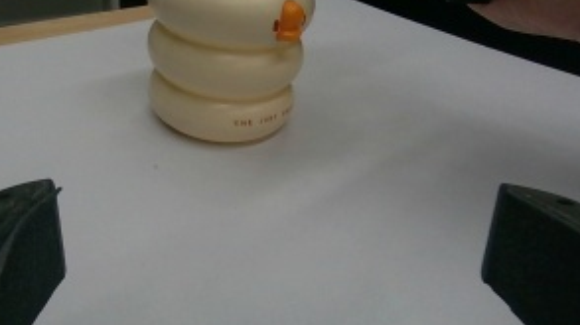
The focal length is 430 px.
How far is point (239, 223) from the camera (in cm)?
23.0
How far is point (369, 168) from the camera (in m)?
0.286
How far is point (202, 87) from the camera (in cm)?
25.9
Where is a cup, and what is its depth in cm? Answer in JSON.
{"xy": [233, 16], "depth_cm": 23.0}
